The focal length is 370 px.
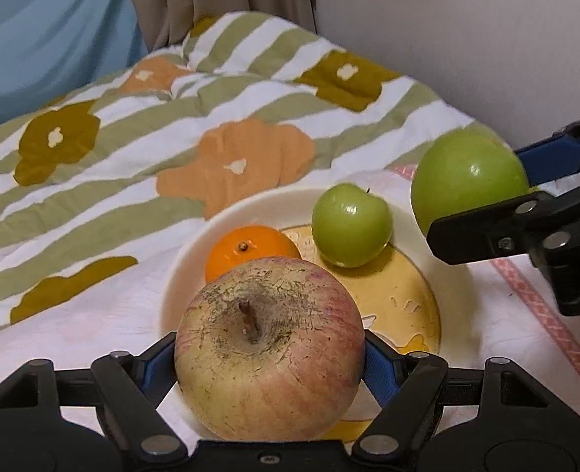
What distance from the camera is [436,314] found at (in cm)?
22.7

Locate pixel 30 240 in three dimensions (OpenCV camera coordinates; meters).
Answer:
(-0.487, 0.002, 0.573)

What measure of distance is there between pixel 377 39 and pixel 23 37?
3.951 feet

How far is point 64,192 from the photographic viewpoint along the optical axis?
0.627m

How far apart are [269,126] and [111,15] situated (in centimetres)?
92.0

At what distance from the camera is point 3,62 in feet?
2.978

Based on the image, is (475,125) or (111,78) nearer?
(475,125)

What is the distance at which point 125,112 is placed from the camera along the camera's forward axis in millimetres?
697

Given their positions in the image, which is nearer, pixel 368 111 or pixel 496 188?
pixel 496 188

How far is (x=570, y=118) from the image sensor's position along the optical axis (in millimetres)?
593

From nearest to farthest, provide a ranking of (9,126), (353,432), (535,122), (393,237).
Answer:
(353,432) → (393,237) → (535,122) → (9,126)

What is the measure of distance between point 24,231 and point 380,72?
2.645 feet

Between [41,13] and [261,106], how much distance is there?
963 mm

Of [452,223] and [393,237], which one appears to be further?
[393,237]

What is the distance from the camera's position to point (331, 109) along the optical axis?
27.70 inches

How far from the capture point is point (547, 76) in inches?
23.56

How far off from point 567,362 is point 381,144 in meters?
0.487

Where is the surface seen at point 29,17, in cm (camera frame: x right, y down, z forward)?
(-87.9, -77.3, 87.0)

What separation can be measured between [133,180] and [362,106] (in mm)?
473

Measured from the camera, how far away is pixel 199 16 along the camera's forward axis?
0.968 metres

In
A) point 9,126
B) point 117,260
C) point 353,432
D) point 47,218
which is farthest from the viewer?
point 9,126

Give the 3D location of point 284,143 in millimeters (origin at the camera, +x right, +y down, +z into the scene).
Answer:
(-10, -163, 642)

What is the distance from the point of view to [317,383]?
0.105 metres
